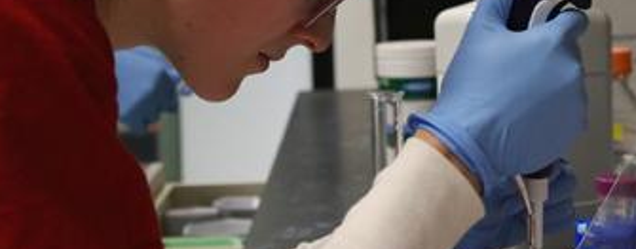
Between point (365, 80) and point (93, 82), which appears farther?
point (365, 80)

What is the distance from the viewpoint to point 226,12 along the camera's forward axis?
3.39 feet

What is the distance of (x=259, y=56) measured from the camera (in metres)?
1.09

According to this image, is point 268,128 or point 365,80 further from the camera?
point 268,128

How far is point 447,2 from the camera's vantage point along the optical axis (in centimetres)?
305

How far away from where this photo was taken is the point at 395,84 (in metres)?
1.63

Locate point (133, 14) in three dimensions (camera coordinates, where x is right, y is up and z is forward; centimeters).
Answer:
(-14, 9, 106)

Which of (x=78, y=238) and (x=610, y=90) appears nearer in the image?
(x=78, y=238)

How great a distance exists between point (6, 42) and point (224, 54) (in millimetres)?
288

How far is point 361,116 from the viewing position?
284cm

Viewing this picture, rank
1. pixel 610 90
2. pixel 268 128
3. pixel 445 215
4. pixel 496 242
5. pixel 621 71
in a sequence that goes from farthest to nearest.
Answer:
pixel 268 128, pixel 621 71, pixel 610 90, pixel 496 242, pixel 445 215

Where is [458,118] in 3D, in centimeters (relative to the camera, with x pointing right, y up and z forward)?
(11, 0, 103)

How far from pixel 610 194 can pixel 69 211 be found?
567 mm

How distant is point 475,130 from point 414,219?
97 millimetres

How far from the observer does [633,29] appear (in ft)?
7.09

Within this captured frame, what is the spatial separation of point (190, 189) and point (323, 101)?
0.44 m

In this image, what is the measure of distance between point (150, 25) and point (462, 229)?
0.96 feet

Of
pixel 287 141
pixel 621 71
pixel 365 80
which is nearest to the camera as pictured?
pixel 621 71

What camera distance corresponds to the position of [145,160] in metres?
3.73

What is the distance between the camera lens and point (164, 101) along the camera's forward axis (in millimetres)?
3151

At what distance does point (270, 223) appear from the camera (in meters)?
1.78

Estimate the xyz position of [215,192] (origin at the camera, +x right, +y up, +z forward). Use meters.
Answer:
(-0.23, -0.15, 2.95)

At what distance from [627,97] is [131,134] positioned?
1583mm
